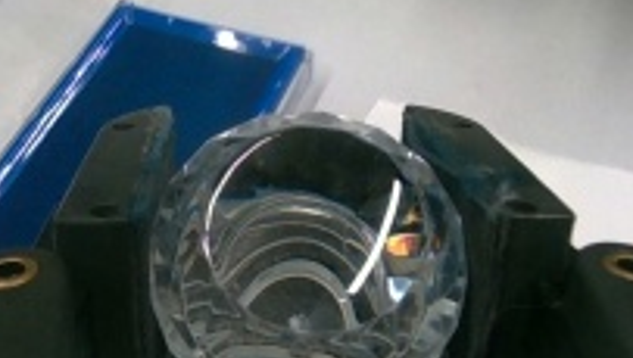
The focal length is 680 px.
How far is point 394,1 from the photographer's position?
30.3 cm

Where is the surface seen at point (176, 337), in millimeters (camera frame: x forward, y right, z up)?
(83, -18, -20)

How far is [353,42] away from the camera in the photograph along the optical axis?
0.288 meters

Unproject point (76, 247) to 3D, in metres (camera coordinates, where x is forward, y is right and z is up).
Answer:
(0.077, -0.028, -0.008)

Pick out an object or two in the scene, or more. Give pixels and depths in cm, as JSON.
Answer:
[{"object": "round stamp", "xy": [307, 287], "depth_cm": 9.5}]

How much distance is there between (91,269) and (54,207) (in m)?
0.156

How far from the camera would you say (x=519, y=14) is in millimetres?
297

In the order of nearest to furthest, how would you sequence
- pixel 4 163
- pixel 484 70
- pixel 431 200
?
1. pixel 431 200
2. pixel 4 163
3. pixel 484 70

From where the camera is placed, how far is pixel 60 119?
244 millimetres

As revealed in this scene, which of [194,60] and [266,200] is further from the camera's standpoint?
[194,60]

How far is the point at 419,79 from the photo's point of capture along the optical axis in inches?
10.87

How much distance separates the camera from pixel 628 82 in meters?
0.275

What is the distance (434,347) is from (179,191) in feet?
0.133

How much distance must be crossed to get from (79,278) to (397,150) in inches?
1.97

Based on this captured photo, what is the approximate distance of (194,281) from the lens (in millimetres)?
89

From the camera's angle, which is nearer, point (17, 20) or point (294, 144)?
point (294, 144)

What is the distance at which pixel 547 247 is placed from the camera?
0.085m

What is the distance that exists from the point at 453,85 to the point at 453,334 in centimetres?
19.2
